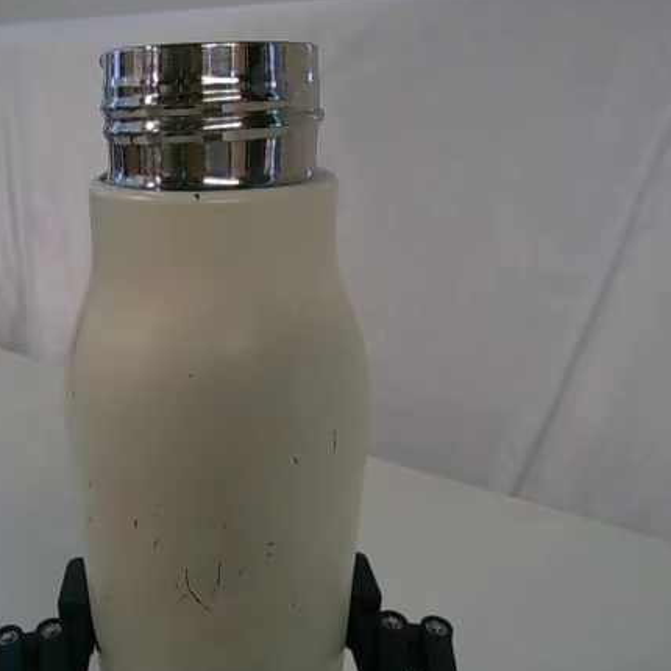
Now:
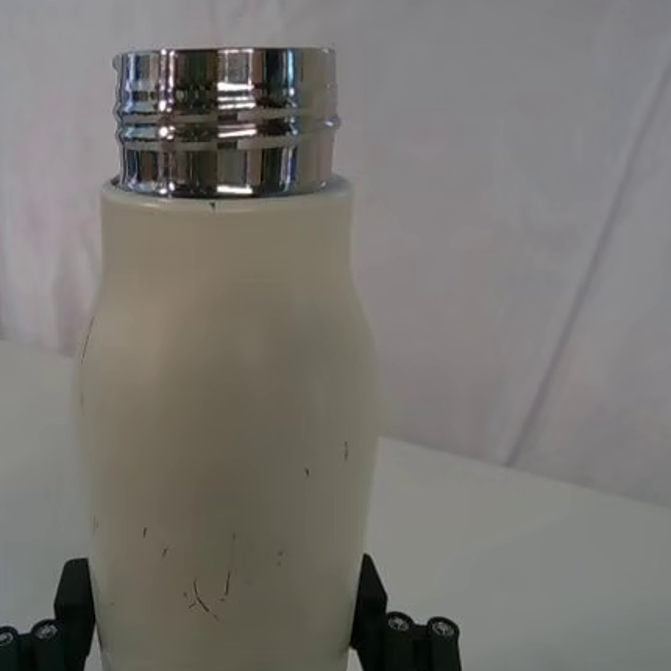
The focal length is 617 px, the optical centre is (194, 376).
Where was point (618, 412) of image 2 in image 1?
[621, 448]
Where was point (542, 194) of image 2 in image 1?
[551, 239]
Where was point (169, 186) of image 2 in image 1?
moved
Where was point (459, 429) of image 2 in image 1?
[467, 458]
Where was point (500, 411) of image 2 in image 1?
[507, 442]
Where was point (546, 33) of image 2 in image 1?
[557, 92]
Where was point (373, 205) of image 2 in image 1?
[391, 243]
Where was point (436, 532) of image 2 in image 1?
[444, 557]
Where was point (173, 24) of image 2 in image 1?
hidden
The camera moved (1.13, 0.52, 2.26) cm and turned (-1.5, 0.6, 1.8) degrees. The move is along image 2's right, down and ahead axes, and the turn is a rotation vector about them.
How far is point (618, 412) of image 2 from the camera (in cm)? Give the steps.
Same point in image 1: (621, 448)
Lens distortion: small
With the camera's turn undone = (621, 448) rotated by (1.5, -0.6, -1.8) degrees = (612, 418)
Disparity in x = 612 - 618 = -6 px, too small to triangulate
Depth by eye ≈ 38.9 cm
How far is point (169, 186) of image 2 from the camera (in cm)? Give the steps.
Same point in image 1: it moved, so can't triangulate
Depth by eye ≈ 10.3 cm
